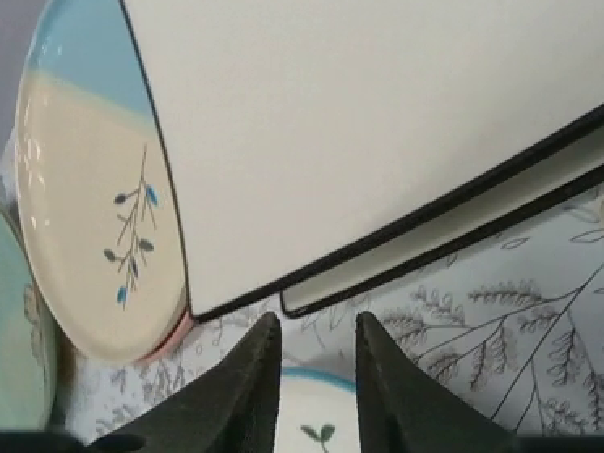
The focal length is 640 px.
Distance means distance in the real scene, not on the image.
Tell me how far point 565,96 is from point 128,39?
233 mm

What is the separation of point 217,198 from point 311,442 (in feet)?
0.318

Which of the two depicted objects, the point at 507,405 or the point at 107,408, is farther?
the point at 107,408

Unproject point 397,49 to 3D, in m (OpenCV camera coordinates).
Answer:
(0.027, -0.050, 0.179)

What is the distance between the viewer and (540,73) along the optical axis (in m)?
0.148

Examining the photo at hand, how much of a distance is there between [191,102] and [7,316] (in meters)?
0.352

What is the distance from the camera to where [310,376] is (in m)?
0.226

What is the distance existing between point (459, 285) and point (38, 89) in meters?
0.308

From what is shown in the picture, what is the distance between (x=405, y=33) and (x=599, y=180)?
2.57 inches

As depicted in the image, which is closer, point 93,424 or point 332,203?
point 332,203

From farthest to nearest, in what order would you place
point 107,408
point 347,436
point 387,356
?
point 107,408 > point 347,436 > point 387,356

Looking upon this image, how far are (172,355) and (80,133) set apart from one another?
13.7 centimetres

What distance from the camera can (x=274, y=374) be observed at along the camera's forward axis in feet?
0.440

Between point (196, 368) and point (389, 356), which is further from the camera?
point (196, 368)

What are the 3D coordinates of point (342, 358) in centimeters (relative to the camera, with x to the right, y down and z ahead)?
(1.6, 5.2, 24.9)

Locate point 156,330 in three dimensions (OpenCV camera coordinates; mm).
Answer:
(-73, 52, 320)

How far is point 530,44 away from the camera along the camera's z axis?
0.494 feet

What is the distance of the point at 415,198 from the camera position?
0.170 m

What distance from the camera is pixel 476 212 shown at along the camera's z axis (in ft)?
0.597

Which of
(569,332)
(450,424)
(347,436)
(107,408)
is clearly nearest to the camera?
(450,424)

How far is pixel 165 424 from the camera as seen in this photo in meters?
0.082

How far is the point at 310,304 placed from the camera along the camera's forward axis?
23.2 centimetres

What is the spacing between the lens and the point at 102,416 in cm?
41.1
